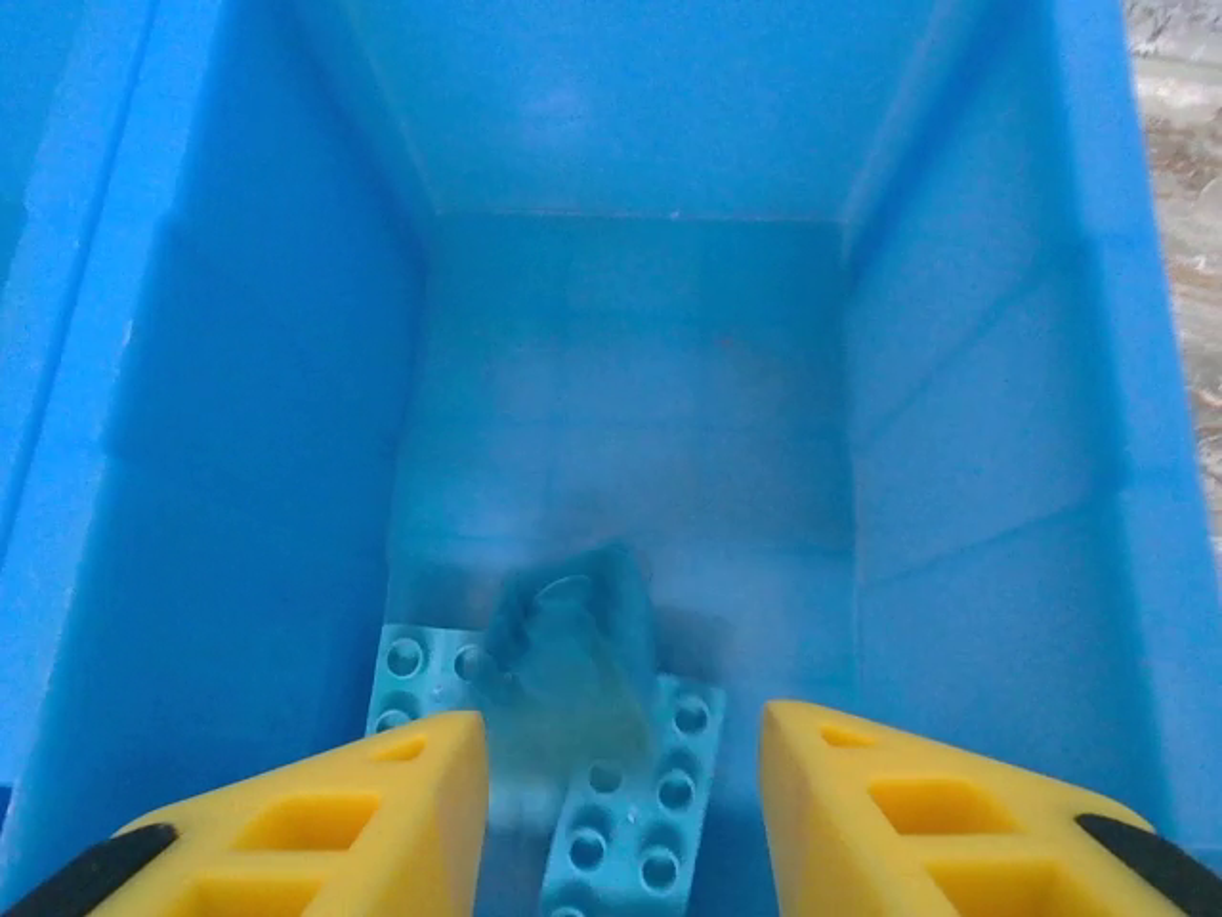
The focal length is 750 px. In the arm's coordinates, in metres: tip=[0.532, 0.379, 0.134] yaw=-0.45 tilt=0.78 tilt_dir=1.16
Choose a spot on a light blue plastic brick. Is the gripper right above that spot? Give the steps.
Light blue plastic brick: at (634, 812)
Going straight down, the gripper lands at: (636, 734)
Gap right in the picture ≈ -0.001 m
Gap up in the picture ≈ -0.017 m
Picture right, in the arm's axes = (cos(yaw), sin(yaw)) = (cos(-0.45), sin(-0.45)) = (0.900, -0.435)
Picture up, in the arm's axes = (-sin(yaw), cos(yaw)) = (0.435, 0.900)
Move = gap right · picture right + gap up · picture up = -0.001 · (0.900, -0.435) + (-0.017) · (0.435, 0.900) = (-0.008, -0.015) m
Target = tip + move = (0.532, 0.379) + (-0.008, -0.015) = (0.524, 0.364) m
Distance to move = √((-0.008)² + (-0.015)²) = 0.017 m
Lined up (within 0.02 m)? 0.017 < 0.02, so yes
